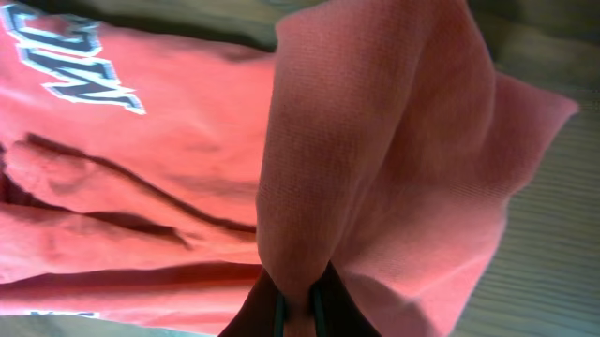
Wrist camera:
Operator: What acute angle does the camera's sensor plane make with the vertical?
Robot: Approximately 76 deg
